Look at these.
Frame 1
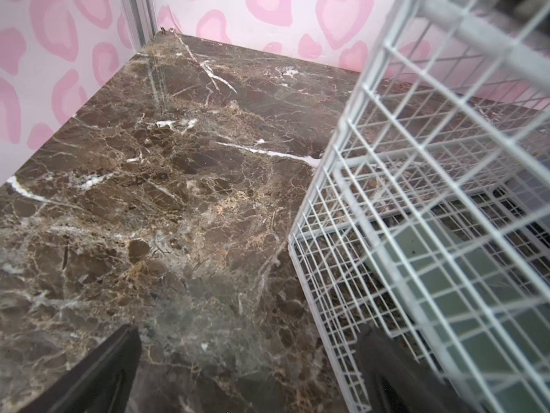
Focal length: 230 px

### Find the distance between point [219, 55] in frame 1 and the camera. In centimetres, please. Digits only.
33.2

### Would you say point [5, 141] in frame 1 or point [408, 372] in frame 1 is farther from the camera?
point [5, 141] in frame 1

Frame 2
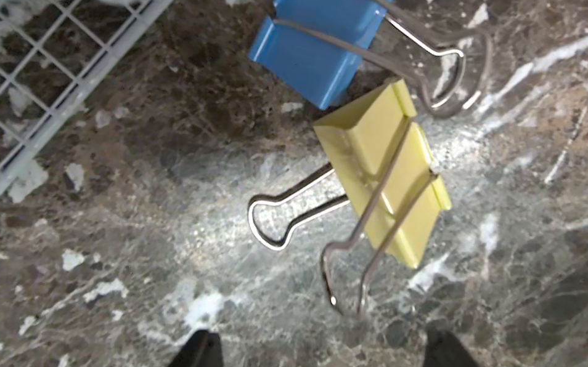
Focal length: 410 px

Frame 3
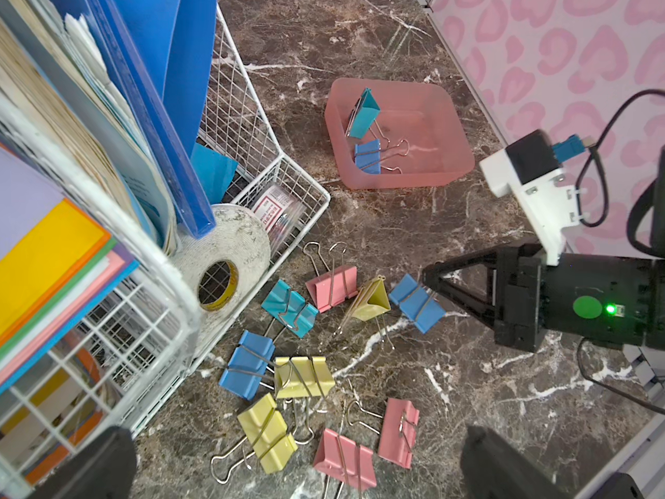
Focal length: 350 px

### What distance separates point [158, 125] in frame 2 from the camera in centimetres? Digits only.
13.9

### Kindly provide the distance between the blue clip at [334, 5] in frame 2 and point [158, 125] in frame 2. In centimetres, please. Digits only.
6.8

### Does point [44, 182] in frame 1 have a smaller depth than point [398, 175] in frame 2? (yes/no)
no

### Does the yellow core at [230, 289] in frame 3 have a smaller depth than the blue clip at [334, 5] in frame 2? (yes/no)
no

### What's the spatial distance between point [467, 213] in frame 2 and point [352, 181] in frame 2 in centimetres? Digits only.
5.3

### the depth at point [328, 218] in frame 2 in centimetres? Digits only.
15.7

